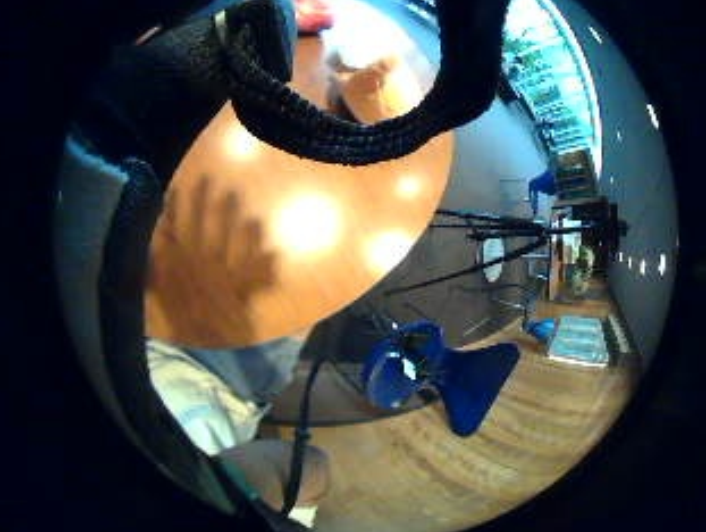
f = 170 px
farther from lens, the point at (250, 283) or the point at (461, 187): The point at (461, 187).
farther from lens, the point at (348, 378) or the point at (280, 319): The point at (348, 378).
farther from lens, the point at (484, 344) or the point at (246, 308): The point at (484, 344).
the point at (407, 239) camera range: 25.0 cm.
